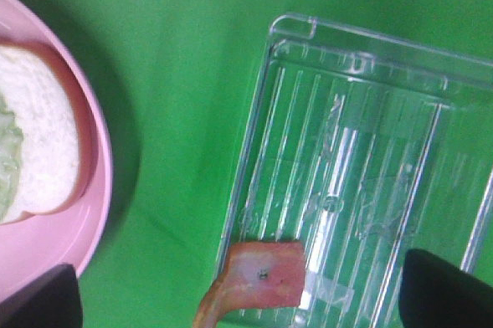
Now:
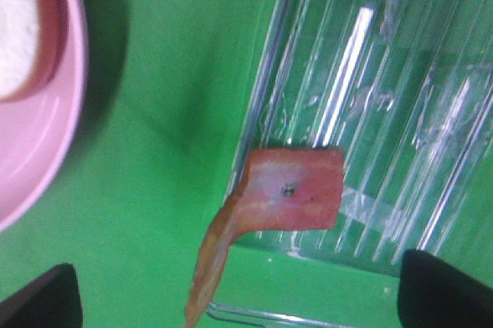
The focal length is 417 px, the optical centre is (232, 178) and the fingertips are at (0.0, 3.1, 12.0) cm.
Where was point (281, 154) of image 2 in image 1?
[255, 246]
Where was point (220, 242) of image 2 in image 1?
[207, 316]
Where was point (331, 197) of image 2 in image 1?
[297, 279]
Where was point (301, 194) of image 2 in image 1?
[273, 278]
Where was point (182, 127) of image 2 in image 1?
[179, 227]
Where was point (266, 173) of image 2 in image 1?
[244, 261]
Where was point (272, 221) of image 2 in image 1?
[251, 300]
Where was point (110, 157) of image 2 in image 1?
[124, 252]
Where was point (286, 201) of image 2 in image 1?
[262, 283]
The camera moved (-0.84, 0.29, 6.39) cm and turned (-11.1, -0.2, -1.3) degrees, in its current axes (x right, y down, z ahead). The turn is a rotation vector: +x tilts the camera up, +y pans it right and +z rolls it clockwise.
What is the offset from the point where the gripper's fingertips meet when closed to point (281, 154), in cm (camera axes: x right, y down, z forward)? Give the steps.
In image 1: (255, 246)
Lens distortion: small
Corrected for the turn = (255, 246) rotated by (11.1, 0.2, 1.3) degrees = (256, 165)
Parallax in x = 256 - 281 = -25 px
Pixels from centre = 256 - 232 = 24 px
Depth = (focal length · move right - pixels from centre · move ahead) / parallax = (417 · (-0.84) - 24 · 6.39) / (-25) = (-350.28 - 153.36) / (-25) = -503.64 / (-25) = 20.1 cm
Right of the camera = (x - centre x) · depth / focal length = (281 - 232) · 20.1 / 417 = 2.4 cm
Down from the camera = (y - centre y) · depth / focal length = (154 - 178) · 20.1 / 417 = -1.2 cm
Offset = (right, down, depth) - fingertips = (2.4, -1.2, 20.1) - (0.0, 3.1, 12.0) = (2.4, -4.3, 8.1) cm
Is that point where the fingertips would close? no
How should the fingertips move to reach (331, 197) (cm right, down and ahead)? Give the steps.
In image 1: (297, 279)
Lens distortion: small
Corrected for the turn = (297, 279) rotated by (11.1, 0.2, 1.3) degrees = (295, 198)
Parallax in x = 295 - 331 = -36 px
Pixels from centre = 295 - 232 = 63 px
Depth = (focal length · move right - pixels from centre · move ahead) / parallax = (417 · (-0.84) - 63 · 6.39) / (-36) = (-350.28 - 402.57) / (-36) = -752.85 / (-36) = 20.9 cm
Right of the camera = (x - centre x) · depth / focal length = (331 - 232) · 20.9 / 417 = 5.0 cm
Down from the camera = (y - centre y) · depth / focal length = (197 - 178) · 20.9 / 417 = 1.0 cm
Offset = (right, down, depth) - fingertips = (5.0, 1.0, 20.9) - (0.0, 3.1, 12.0) = (5.0, -2.1, 8.9) cm
Is that point where the fingertips would close? no
